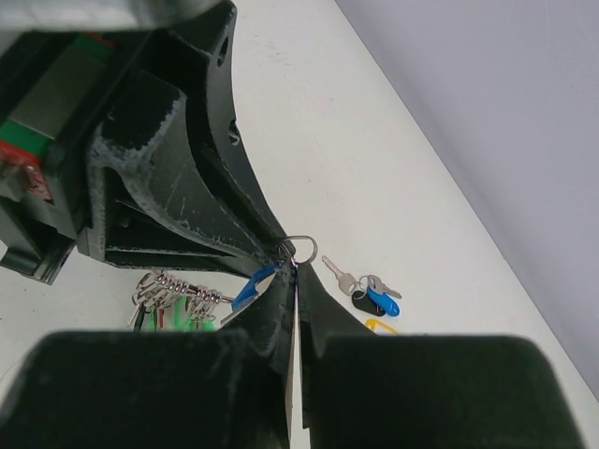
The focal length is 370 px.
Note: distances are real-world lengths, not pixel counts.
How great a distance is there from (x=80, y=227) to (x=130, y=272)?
209 mm

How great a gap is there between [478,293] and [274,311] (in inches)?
20.19

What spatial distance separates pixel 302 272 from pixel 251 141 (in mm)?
321

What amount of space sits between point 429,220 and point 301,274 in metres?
0.45

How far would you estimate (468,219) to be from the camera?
1.963 ft

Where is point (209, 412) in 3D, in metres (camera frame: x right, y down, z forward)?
(-0.008, 0.015, 0.030)

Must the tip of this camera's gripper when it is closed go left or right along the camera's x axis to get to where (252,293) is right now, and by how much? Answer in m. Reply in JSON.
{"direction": "left", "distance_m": 0.020}

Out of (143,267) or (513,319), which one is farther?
(513,319)

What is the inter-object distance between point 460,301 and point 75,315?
1.479 feet

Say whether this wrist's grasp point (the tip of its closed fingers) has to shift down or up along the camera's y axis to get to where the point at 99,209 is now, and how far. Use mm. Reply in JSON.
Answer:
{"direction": "up", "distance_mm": 22}

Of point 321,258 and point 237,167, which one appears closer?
point 237,167

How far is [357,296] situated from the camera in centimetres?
40.2

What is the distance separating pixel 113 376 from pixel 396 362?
0.083ft

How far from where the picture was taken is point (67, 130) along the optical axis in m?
0.06

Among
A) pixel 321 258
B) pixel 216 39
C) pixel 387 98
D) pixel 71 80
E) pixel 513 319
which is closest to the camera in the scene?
pixel 71 80

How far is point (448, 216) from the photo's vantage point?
1.868 ft

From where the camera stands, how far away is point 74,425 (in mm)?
29

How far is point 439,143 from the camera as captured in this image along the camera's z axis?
2.134 feet

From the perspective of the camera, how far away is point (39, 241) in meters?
0.12

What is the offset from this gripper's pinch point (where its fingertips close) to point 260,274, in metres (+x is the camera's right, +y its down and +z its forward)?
(-0.016, 0.003, 0.007)

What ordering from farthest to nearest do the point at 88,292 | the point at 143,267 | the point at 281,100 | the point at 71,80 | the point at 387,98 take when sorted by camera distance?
1. the point at 387,98
2. the point at 281,100
3. the point at 88,292
4. the point at 143,267
5. the point at 71,80

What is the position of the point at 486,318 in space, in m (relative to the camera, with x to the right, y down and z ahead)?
(0.261, 0.129, 0.510)

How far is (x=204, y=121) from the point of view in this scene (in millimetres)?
104

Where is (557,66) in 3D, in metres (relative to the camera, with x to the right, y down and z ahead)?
(0.355, -0.222, 0.499)

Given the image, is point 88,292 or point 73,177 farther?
point 88,292

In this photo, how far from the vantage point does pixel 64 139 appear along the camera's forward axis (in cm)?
6.4

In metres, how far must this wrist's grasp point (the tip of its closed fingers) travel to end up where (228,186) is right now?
0.04
